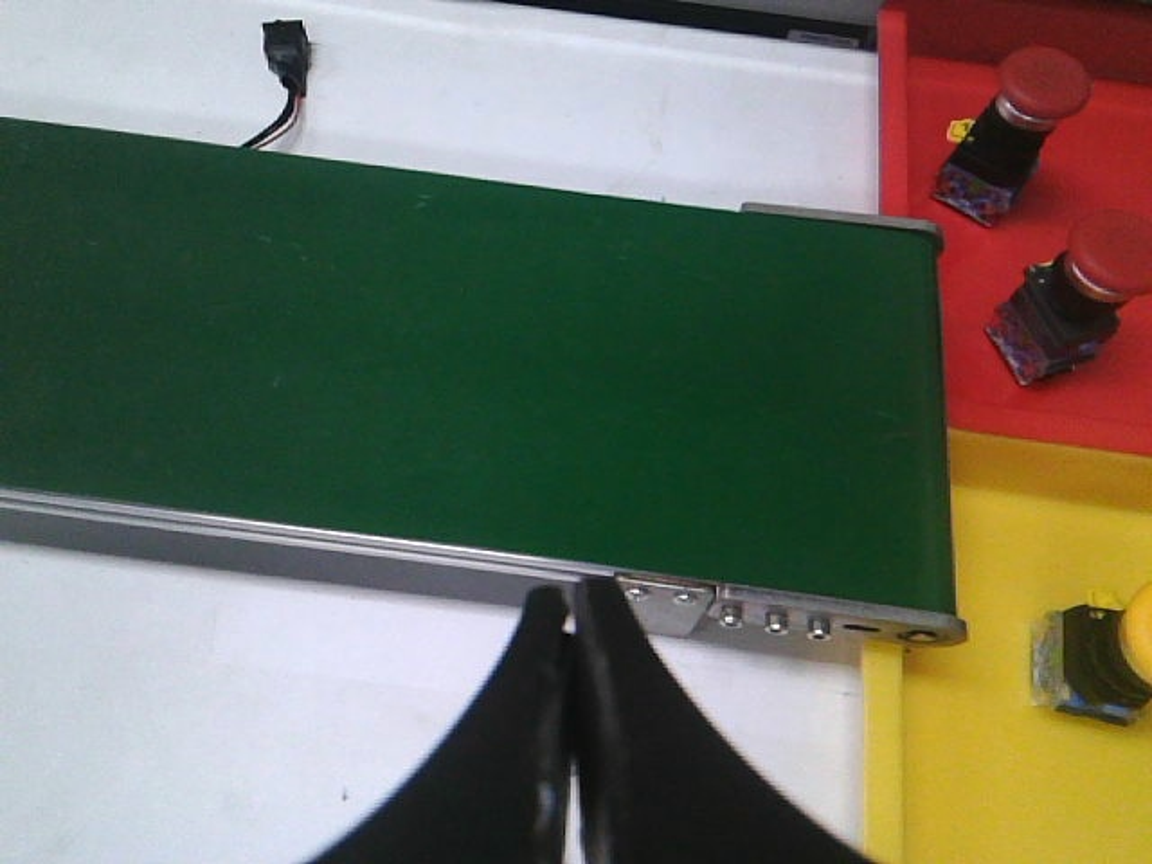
Is the width of the red button at [1046, 81] above 5.4 cm? Return a boolean. false
Depth reading at the red button at [1046, 81]? 36.6 cm
